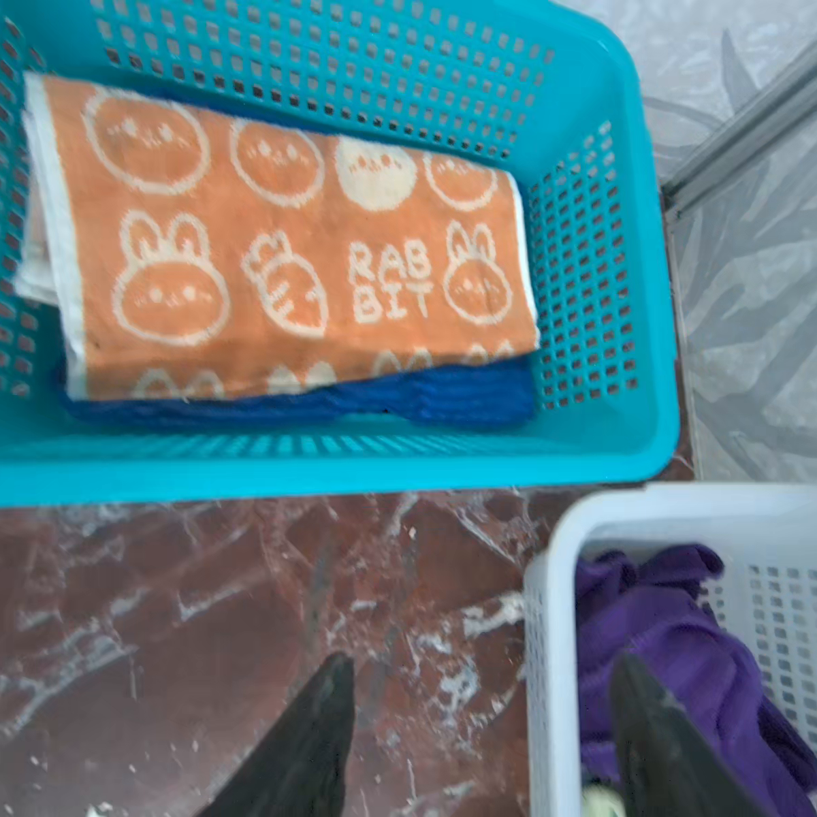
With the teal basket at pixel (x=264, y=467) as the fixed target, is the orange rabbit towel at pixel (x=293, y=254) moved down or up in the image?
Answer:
down
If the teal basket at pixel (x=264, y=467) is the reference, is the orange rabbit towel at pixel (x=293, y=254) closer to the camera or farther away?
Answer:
farther
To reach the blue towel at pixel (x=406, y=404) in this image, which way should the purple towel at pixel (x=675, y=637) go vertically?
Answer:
up
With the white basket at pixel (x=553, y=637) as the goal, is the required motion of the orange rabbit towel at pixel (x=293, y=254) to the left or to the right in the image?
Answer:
right
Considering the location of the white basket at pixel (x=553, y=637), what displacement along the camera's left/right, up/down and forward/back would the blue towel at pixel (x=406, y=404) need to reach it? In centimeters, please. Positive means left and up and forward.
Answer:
(-7.9, -9.9, -8.6)
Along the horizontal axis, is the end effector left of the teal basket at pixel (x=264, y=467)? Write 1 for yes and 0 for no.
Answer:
0
